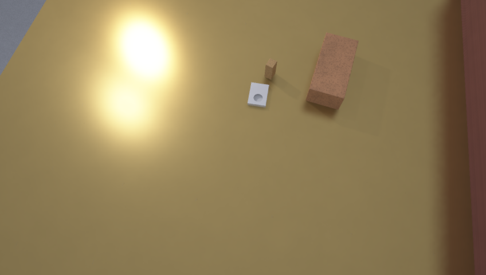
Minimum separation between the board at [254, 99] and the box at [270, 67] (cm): 2
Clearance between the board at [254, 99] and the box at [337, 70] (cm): 10
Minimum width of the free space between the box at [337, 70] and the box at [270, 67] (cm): 10
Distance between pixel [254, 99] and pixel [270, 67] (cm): 9
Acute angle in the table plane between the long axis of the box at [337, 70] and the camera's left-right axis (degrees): 71
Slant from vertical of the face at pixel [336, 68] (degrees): 90
